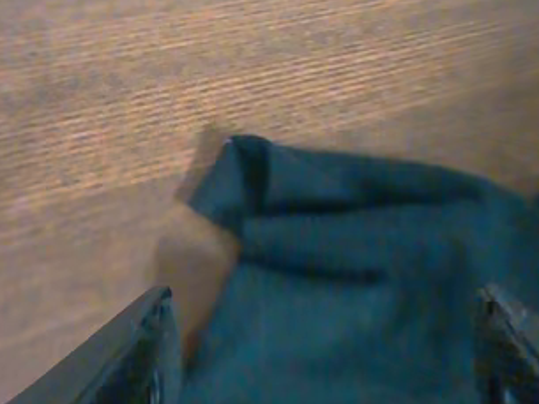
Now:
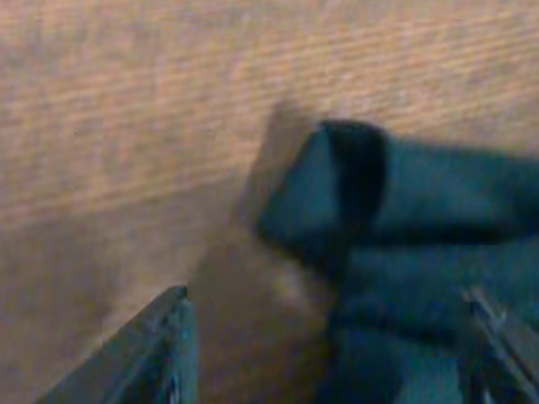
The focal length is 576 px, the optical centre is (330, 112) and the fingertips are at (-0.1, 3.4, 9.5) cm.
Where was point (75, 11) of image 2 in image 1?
[71, 67]
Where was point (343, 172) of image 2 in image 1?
[245, 169]
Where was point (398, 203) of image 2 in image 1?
[279, 189]
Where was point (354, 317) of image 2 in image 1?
[252, 260]
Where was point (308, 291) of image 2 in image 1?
[223, 245]
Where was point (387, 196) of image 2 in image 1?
[271, 185]
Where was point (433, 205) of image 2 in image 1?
[303, 190]
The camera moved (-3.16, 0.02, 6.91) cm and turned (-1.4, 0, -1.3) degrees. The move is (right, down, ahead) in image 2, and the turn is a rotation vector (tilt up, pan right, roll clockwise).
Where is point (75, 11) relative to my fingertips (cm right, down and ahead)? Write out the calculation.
Same point in image 1: (71, 67)
Lens distortion: small
Corrected for the turn = (71, 67) rotated by (1.4, 0, 1.3) degrees = (72, 47)
Disparity in y = 47 − 11 = 36 px
Pixels from centre = 47 − 112 = -65 px
Depth = (focal length × move down − pixels from centre × move ahead) ÷ disparity = (576 × 0.02 − (-65) × 6.91) ÷ 36 = (11.52 − (-449.15)) ÷ 36 = 460.67 ÷ 36 = 12.8 cm
Right of the camera = (x − centre x) × depth ÷ focal length = (75 − 330) × 12.8 ÷ 576 = -5.7 cm
Down from the camera = (y − centre y) × depth ÷ focal length = (11 − 112) × 12.8 ÷ 576 = -2.2 cm
From the fingertips = (right, down, depth) − fingertips = (-5.7, -2.2, 12.8) − (-0.1, 3.4, 9.5) = (-5.6, -5.6, 3.3) cm
If I closed now, would that point be between the fingertips? no
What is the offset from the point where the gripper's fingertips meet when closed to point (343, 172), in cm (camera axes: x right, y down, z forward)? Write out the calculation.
Same point in image 1: (245, 169)
Lens distortion: small
Corrected for the turn = (245, 169) rotated by (1.4, 0, 1.3) degrees = (244, 153)
Disparity in x = 244 − 343 = -99 px
Pixels from centre = 244 − 330 = -86 px
Depth = (focal length × move right − pixels from centre × move ahead) ÷ disparity = (576 × (-3.16) − (-86) × 6.91) ÷ (-99) = (-1820.16 − (-594.26)) ÷ (-99) = -1225.9 ÷ (-99) = 12.4 cm
Right of the camera = (x − centre x) × depth ÷ focal length = (343 − 330) × 12.4 ÷ 576 = 0.3 cm
Down from the camera = (y − centre y) × depth ÷ focal length = (172 − 112) × 12.4 ÷ 576 = 1.3 cm
From the fingertips = (right, down, depth) − fingertips = (0.3, 1.3, 12.4) − (-0.1, 3.4, 9.5) = (0.4, -2.1, 2.9) cm
If I closed now, would that point be between the fingertips? no
